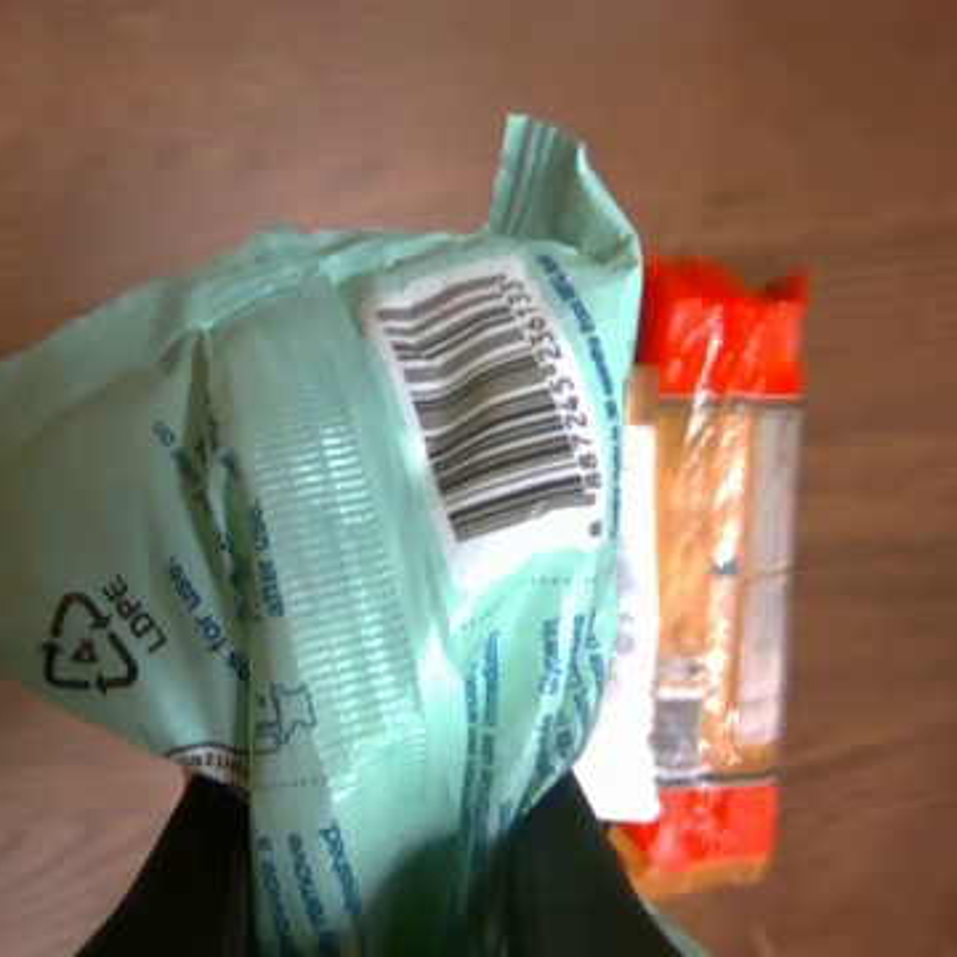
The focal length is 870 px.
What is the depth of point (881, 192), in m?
0.440
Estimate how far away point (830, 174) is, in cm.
43.1
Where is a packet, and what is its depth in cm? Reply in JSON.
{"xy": [719, 341], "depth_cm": 38.6}
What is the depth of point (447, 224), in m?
0.386
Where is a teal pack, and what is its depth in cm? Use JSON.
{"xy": [245, 514], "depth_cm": 7.0}
